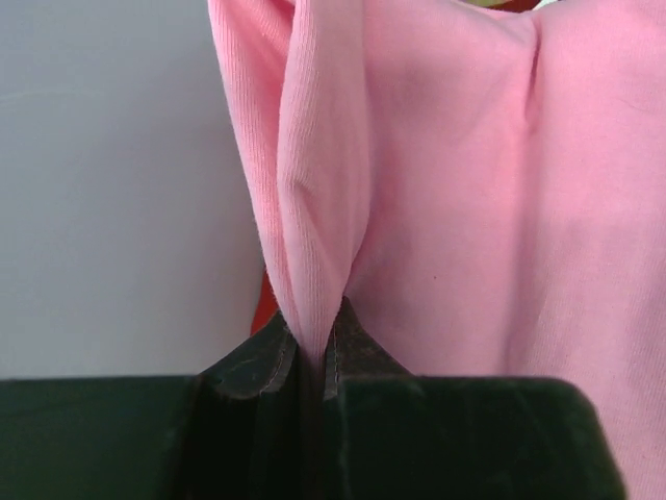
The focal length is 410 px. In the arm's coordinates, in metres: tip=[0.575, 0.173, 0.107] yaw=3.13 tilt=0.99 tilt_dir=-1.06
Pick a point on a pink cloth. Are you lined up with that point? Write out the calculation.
Pink cloth: at (454, 161)
Where the gripper would land if lowered vertically: (347, 293)
Offset right in the picture ≈ 0.026 m
Offset up in the picture ≈ 0.054 m
Picture right, in the arm's axes = (cos(yaw), sin(yaw)) = (cos(3.13), sin(3.13)) = (-1.000, 0.012)
Picture up, in the arm's axes = (-sin(yaw), cos(yaw)) = (-0.012, -1.000)
Move = offset right × picture right + offset up × picture up = 0.026 × (-1.000, 0.012) + 0.054 × (-0.012, -1.000) = (-0.027, -0.054) m
Goal = tip + move = (0.575, 0.173) + (-0.027, -0.054) = (0.548, 0.119) m
Length of the move = √((-0.027)² + (-0.054)²) = 0.060 m
Lined up (within 0.02 m)? 0.060 ≥ 0.02, so no
